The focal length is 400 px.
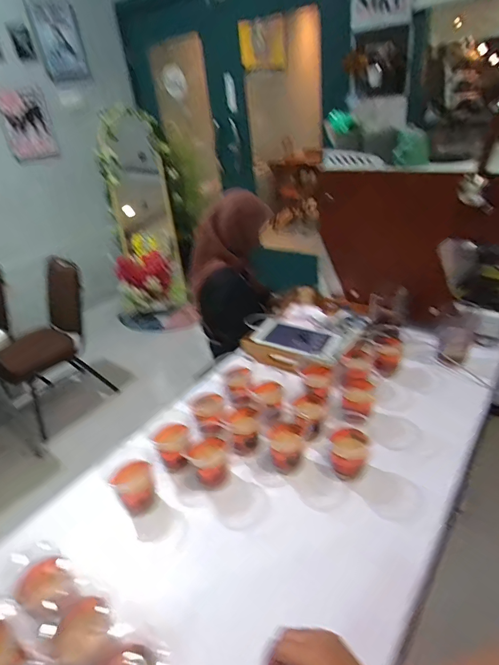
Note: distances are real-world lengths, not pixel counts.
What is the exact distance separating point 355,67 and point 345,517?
7.301 feet

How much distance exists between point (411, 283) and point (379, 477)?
2.945 feet

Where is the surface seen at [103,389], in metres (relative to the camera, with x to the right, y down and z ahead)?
(-0.922, 0.361, 2.509)

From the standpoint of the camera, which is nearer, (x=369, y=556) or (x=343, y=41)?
(x=369, y=556)

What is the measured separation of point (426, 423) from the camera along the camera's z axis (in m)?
0.83

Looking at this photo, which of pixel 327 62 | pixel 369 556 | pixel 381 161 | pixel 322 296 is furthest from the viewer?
pixel 327 62

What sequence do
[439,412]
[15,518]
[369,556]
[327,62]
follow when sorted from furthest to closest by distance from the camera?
[327,62] → [15,518] → [439,412] → [369,556]

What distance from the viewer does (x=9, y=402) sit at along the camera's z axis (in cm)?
202.2

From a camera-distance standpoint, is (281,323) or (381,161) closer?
(381,161)

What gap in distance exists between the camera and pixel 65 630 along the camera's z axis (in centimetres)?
48.9

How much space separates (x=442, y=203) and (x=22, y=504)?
2252 mm

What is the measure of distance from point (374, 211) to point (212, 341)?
77.0 centimetres

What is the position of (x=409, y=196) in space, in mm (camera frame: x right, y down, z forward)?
(409, -346, 1016)

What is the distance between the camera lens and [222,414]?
822 mm

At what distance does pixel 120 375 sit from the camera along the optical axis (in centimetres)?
250.4

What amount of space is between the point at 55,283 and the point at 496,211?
201.5 cm

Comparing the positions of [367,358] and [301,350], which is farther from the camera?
[301,350]

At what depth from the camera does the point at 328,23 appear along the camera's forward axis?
2.25m

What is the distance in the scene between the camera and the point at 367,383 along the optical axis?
33.72 inches

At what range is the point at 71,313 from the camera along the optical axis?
213.6 cm

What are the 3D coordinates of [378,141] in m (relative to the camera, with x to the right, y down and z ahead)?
(0.300, -0.445, 0.927)

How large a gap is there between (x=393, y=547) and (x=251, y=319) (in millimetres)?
635

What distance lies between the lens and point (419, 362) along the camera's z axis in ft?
3.12
